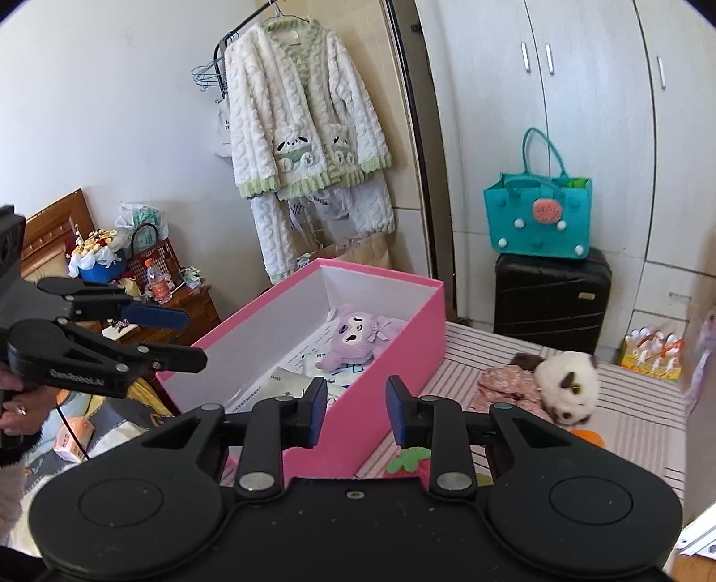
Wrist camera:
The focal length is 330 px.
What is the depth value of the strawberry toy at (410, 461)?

10.8 in

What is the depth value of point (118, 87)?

35.8 in

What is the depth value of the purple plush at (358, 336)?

16.4 in

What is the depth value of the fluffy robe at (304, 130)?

37.7 in

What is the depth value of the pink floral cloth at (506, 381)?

12.3 in

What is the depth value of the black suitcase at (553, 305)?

32.5 in

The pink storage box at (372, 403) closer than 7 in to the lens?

no

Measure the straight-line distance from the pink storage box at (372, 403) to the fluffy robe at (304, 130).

37.5 in

